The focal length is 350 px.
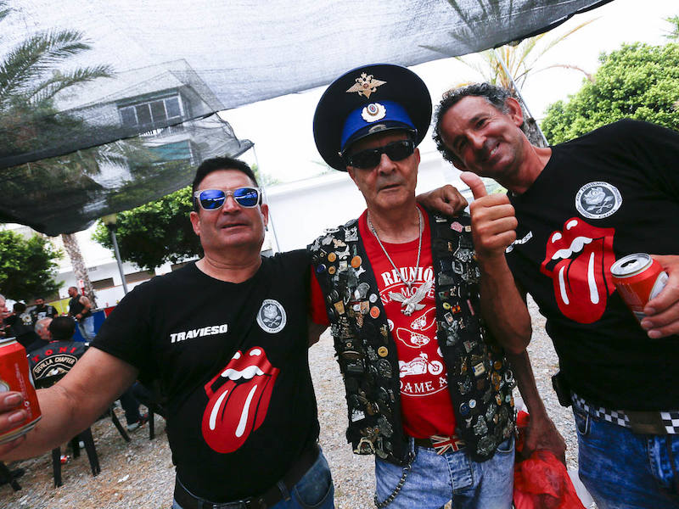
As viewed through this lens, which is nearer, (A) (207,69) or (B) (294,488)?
(B) (294,488)

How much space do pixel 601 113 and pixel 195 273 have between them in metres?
16.4

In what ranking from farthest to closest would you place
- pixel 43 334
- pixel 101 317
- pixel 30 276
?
pixel 30 276, pixel 101 317, pixel 43 334

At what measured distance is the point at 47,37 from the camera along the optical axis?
2.53m

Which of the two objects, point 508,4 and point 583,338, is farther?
point 508,4

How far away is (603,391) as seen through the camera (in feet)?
5.00

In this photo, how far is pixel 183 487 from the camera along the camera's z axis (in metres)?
1.69

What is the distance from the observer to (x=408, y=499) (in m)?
1.55

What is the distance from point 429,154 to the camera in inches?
945

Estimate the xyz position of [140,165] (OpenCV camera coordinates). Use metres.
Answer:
(-2.71, -1.22, 4.84)

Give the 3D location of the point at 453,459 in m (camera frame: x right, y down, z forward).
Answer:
(0.51, 0.92, 1.53)

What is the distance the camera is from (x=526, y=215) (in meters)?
1.69

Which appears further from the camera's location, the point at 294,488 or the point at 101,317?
the point at 101,317

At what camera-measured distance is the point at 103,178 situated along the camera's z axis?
4776 millimetres

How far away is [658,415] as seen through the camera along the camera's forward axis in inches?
54.8

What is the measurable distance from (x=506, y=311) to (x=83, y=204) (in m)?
6.07

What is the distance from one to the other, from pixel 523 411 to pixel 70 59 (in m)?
3.96

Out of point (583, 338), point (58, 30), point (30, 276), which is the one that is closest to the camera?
point (583, 338)

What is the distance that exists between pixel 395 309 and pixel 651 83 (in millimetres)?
16505

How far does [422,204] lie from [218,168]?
1.19m

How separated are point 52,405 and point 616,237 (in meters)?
2.46

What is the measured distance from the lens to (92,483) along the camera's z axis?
4.44 meters

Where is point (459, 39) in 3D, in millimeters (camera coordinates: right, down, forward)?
(1063, -1896, 2994)
